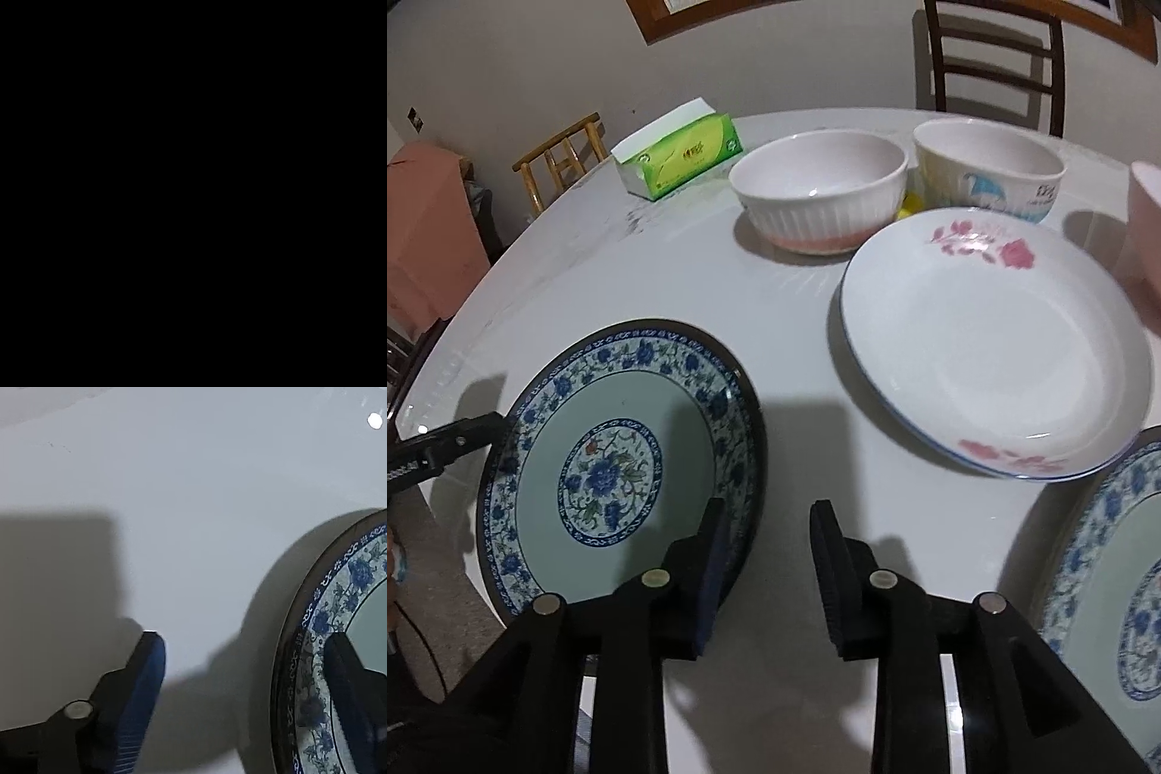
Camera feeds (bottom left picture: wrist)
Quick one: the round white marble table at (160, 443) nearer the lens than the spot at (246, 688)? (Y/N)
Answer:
N.
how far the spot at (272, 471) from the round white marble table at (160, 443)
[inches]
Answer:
Roughly 2.6 inches.
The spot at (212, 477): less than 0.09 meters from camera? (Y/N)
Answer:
N.
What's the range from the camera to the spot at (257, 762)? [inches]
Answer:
Roughly 5.2 inches.
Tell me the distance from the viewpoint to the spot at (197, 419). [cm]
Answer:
Roughly 19.9 centimeters.
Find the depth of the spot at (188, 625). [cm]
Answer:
Roughly 15.3 centimeters.
